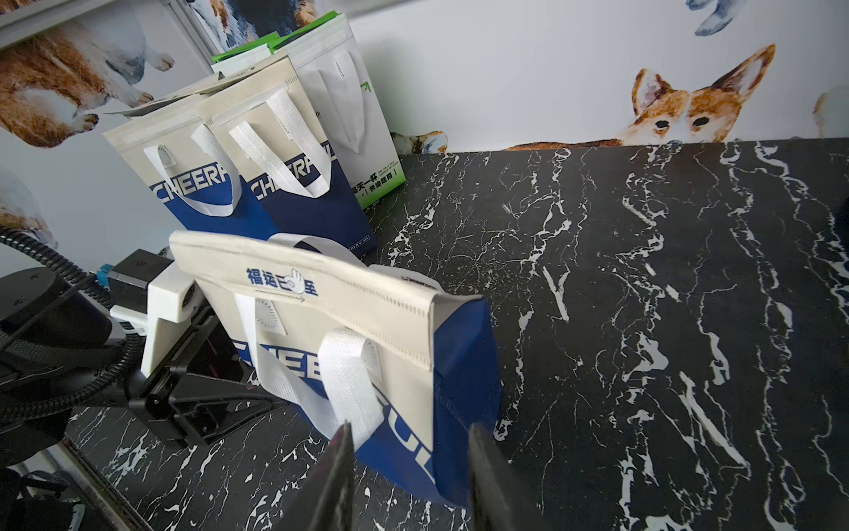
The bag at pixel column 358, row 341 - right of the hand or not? no
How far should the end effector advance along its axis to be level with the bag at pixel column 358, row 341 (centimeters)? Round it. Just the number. 4
